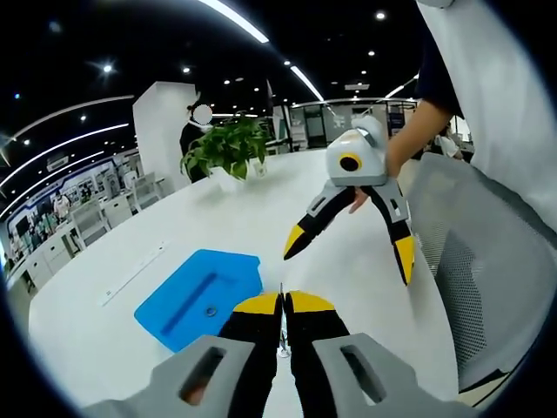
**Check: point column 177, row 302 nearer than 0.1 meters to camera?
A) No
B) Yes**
A

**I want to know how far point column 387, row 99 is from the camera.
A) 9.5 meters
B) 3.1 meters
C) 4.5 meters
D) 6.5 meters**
C

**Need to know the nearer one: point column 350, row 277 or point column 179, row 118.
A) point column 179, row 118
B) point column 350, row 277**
B

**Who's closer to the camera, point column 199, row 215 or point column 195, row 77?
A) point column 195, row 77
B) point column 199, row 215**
B

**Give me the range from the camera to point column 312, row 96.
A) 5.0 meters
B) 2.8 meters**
A

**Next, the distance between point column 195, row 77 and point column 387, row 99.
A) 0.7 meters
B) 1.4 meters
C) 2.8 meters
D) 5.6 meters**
D

